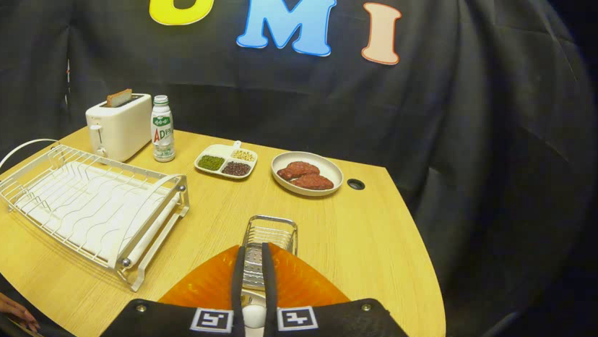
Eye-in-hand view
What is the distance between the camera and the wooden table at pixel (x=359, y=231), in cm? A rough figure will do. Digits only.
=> 48
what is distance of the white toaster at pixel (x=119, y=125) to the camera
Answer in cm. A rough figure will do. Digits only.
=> 45
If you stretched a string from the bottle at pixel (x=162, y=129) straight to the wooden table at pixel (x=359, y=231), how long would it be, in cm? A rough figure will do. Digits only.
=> 54
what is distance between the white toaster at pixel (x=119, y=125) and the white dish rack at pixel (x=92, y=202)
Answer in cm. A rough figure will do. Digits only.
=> 24
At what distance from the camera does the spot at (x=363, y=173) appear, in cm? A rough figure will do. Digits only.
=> 74
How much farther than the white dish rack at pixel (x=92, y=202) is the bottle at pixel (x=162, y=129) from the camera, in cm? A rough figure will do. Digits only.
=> 17
